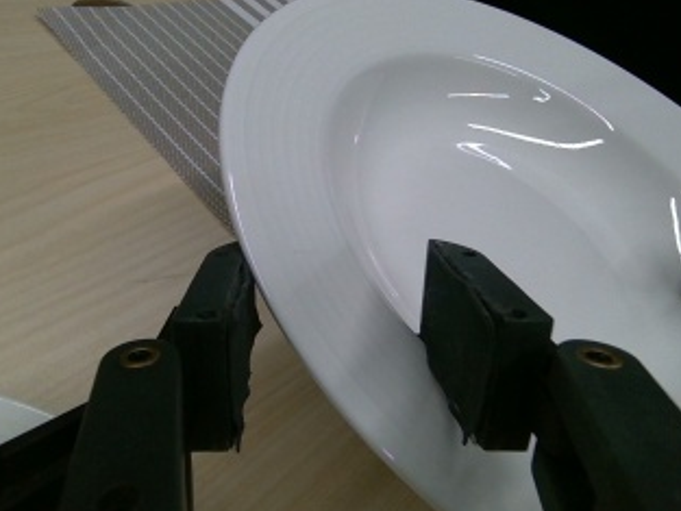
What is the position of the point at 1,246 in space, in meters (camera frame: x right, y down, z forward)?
(-0.148, -0.004, 0.192)

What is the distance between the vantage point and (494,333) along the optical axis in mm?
73

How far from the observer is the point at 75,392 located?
167 millimetres

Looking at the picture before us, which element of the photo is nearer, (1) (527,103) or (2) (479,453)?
(2) (479,453)

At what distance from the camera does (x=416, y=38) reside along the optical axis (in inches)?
6.81

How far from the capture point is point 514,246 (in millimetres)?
173

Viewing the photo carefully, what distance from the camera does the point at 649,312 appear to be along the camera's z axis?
0.581ft

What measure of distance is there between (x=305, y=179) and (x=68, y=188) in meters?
0.178

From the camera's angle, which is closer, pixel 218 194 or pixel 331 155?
pixel 331 155

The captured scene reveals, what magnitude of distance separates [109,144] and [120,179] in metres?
0.028

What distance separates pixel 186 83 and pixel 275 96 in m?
0.225

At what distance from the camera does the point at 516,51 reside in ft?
0.638

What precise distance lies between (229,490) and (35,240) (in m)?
0.137

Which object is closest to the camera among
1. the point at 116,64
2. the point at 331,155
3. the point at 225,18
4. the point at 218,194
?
the point at 331,155

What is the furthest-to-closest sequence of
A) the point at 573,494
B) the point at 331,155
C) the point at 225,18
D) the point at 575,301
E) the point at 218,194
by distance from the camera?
the point at 225,18, the point at 218,194, the point at 575,301, the point at 331,155, the point at 573,494

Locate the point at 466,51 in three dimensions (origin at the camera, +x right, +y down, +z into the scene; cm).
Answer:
(4.7, -7.7, 18.1)

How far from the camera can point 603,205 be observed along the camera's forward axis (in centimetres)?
19.3

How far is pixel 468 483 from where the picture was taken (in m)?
0.082

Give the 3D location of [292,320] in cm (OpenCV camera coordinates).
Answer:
(-0.9, 1.2, 8.4)

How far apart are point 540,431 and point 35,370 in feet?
0.567

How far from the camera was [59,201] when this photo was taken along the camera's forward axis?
0.216 metres

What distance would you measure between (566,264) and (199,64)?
0.892 feet

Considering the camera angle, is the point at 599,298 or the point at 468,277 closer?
the point at 468,277
